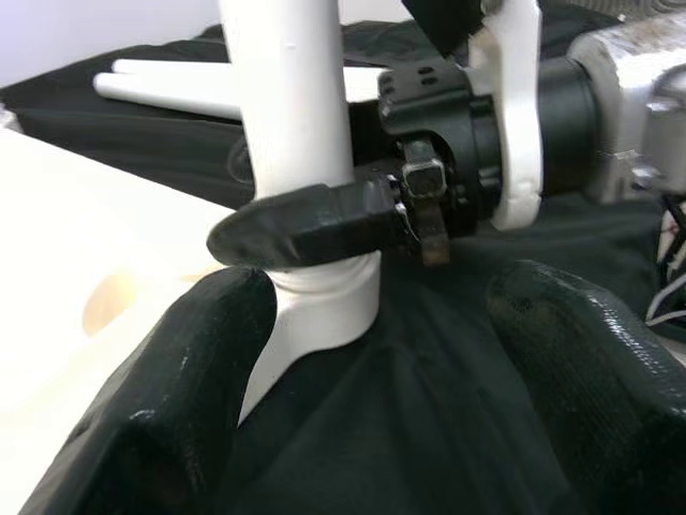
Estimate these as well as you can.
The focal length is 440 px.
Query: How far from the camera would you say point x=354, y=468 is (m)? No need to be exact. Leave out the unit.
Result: 0.15
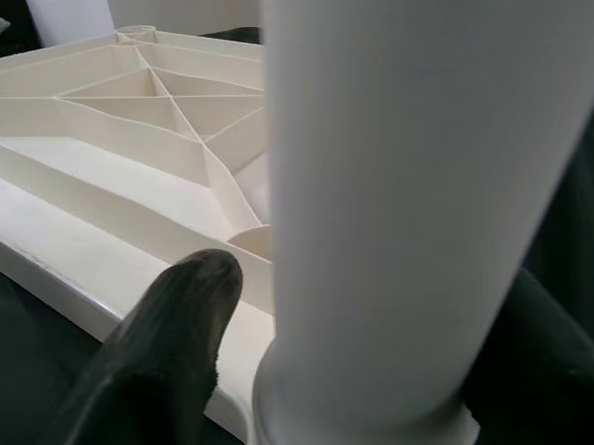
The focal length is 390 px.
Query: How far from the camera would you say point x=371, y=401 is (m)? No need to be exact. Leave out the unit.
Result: 0.06
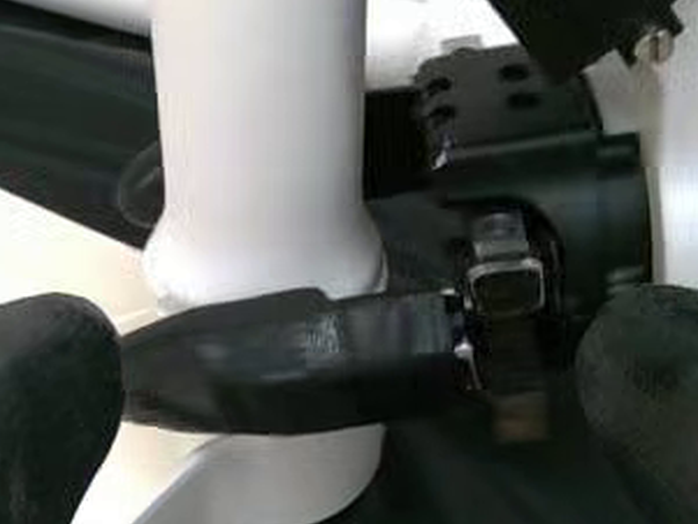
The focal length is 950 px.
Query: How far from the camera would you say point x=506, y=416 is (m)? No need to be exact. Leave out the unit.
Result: 0.18
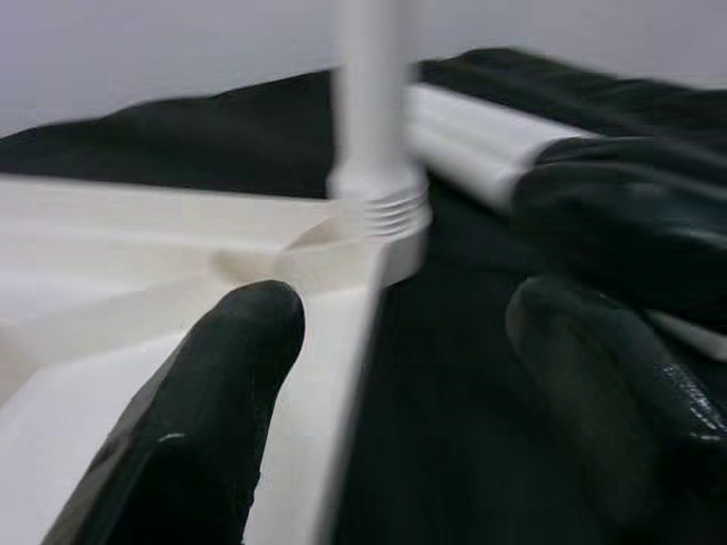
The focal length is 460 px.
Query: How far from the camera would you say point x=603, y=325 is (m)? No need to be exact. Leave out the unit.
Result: 0.07
